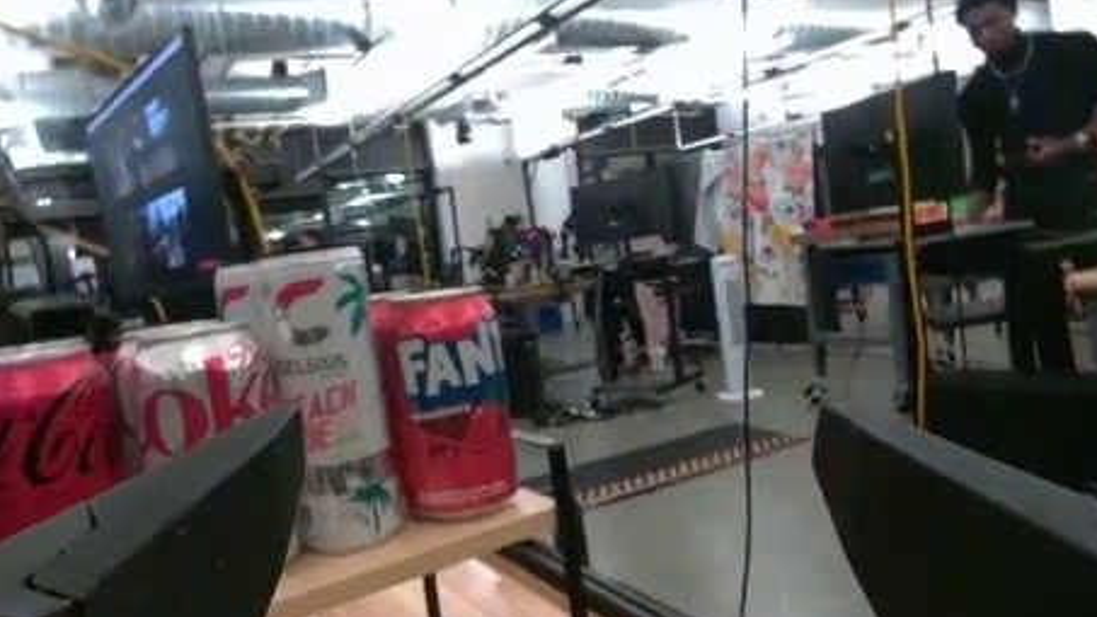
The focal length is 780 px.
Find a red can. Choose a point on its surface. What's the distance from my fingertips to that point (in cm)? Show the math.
Where the fingertips would meet: pixel (571, 428), depth ≈ 10.9 cm
Red can: pixel (434, 327), depth ≈ 41.4 cm
Forward = object depth - fingertip depth = 41.4 - 10.9 = 30.5 cm
Right of the fingertips ≈ -4.3 cm
Down from the fingertips ≈ -0.2 cm
Straight-line distance = √(forward² + right² + down²) = √(30.5² + (-4.3)² + (-0.2)²) = 30.8 cm
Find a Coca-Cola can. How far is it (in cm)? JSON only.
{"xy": [30, 412], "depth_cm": 33.3}
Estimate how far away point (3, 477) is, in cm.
32.8
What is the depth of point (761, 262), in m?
5.444
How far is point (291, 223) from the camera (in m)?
5.096
